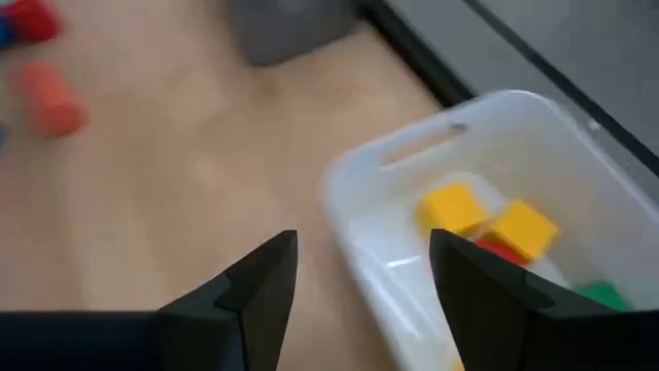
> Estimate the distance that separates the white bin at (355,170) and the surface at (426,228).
about 7.7 centimetres
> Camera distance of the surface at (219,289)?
about 6.7 centimetres
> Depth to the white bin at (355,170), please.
about 17.6 centimetres
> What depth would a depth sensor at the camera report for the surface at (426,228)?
about 22.2 centimetres
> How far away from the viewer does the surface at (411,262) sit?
about 22.5 centimetres
